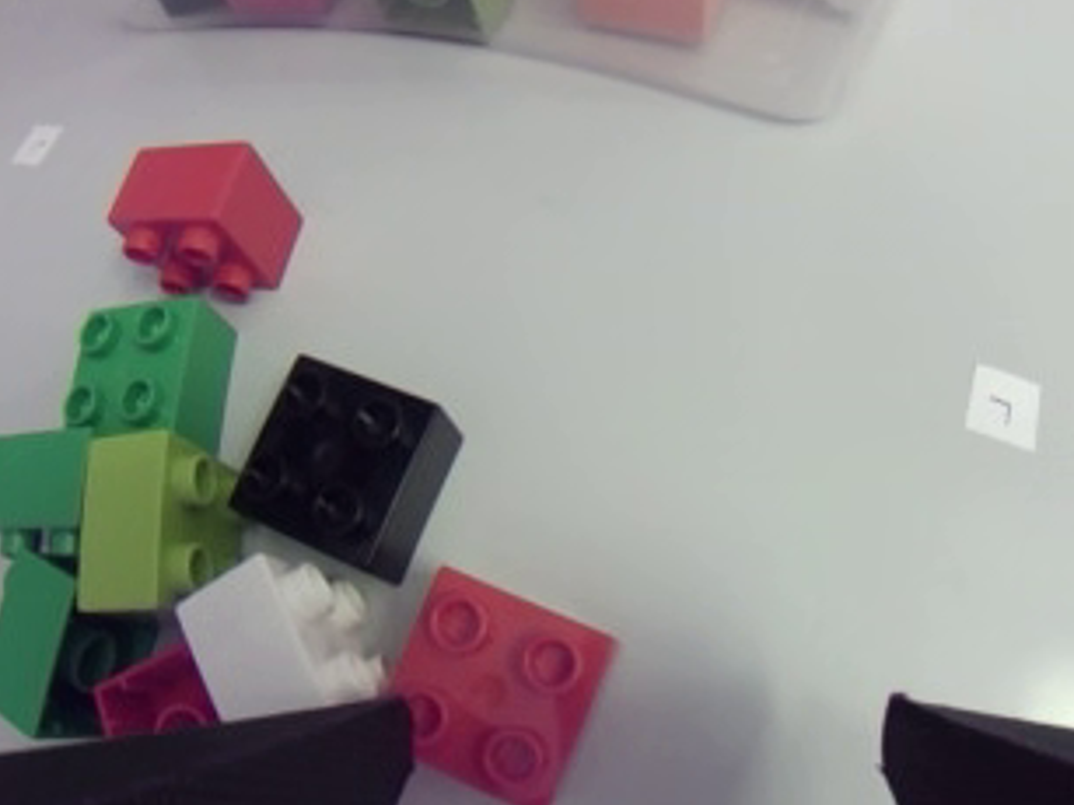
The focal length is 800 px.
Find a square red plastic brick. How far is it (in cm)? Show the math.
Pixel: (498, 673)
Edges: (403, 652), (580, 728)
Apparent size = √((580 − 403)² + (728 − 652)²) = 193 px
Physical size ≈ 3.1 cm
Depth = focal length × physical size / apparent size = 800 × 3.1 / 193 = 12.8 cm
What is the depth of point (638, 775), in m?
0.138
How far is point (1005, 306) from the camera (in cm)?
15.8
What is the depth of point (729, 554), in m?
0.146
